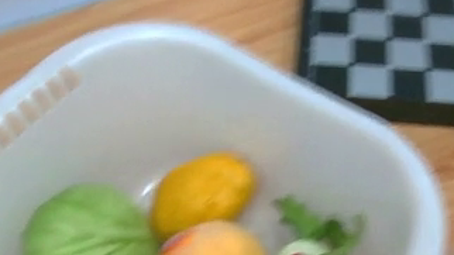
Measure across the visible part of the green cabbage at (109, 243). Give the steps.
True size ~ 9.0 cm
Edges: (22, 250), (159, 240)
Apparent size = sqrt((159 - 22)**2 + (250 - 240)**2) = 137 px
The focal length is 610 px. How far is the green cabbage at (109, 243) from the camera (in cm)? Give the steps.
Distance = focal length * true size / apparent size = 610 * 9.0 / 137 = 40.1 cm
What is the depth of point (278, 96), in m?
0.415
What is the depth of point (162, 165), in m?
0.500
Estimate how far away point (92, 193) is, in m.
0.419
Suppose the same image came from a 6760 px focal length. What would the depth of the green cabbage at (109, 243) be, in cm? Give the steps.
Distance = focal length * true size / apparent size = 6760 * 9.0 / 137 = 444.1 cm
